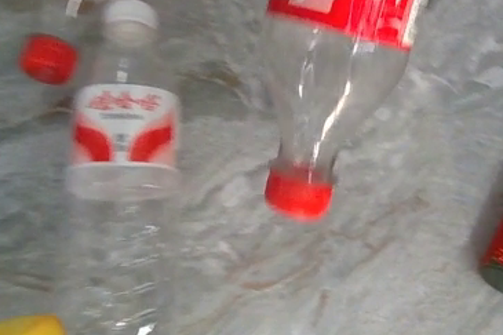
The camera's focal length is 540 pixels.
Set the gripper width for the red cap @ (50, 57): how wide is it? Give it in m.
I'd put it at 0.031 m.
